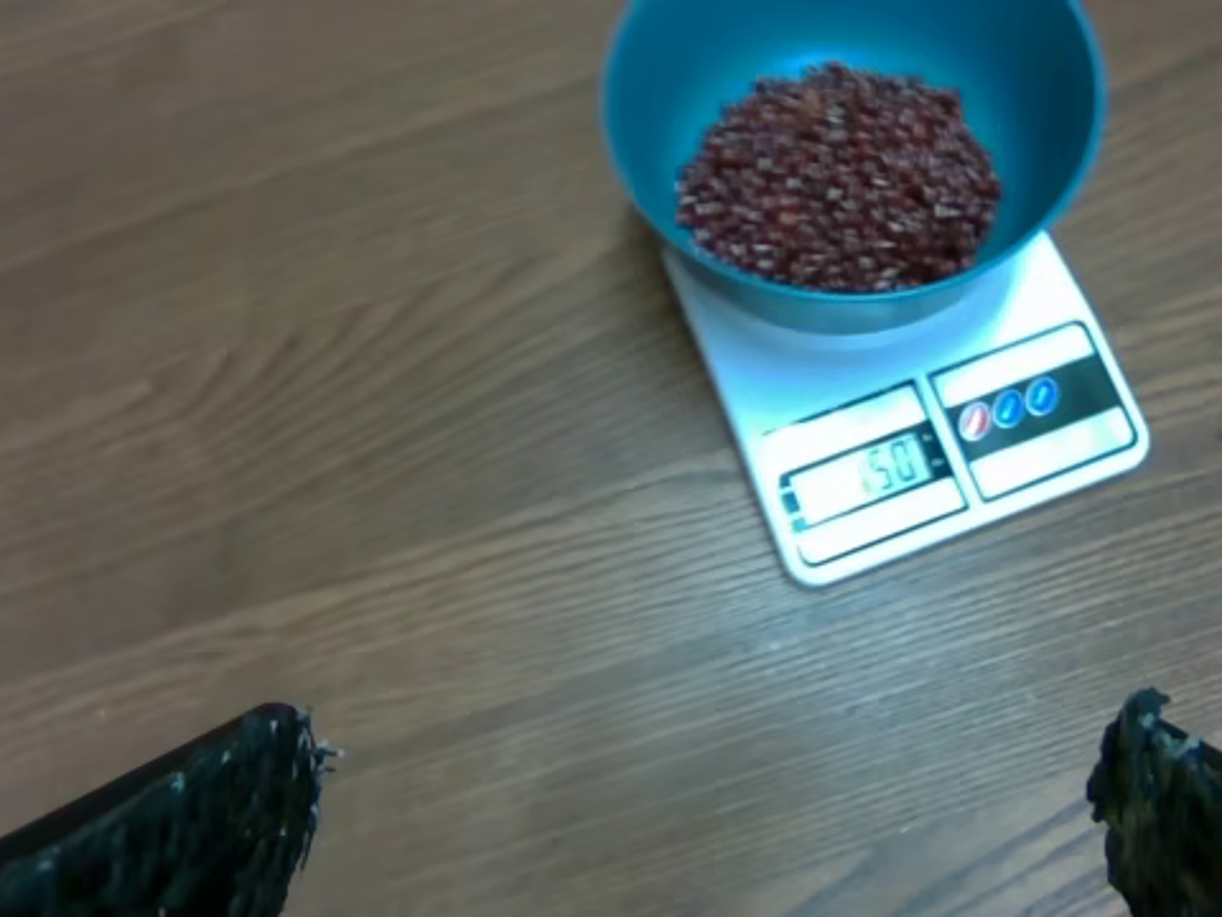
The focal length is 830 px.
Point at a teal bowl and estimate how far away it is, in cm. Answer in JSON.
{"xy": [1001, 49], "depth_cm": 31.5}
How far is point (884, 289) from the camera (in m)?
0.308
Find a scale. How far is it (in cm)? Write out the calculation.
Pixel: (915, 429)
Edges: (732, 425), (1079, 293)
Size in pixels = √((1079 - 732)² + (425 - 293)²) = 371 px
Actual size ≈ 15.1 cm
Distance from the camera = focal length · actual size / size in pixels = 830 · 15.1 / 371 = 33.8 cm
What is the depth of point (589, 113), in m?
0.406
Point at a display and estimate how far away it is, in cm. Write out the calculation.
Pixel: (882, 469)
Edges: (796, 501), (925, 453)
Size in pixels = √((925 - 796)² + (501 - 453)²) = 138 px
Actual size ≈ 5.4 cm
Distance from the camera = focal length · actual size / size in pixels = 830 · 5.4 / 138 = 32.5 cm
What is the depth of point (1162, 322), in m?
0.353
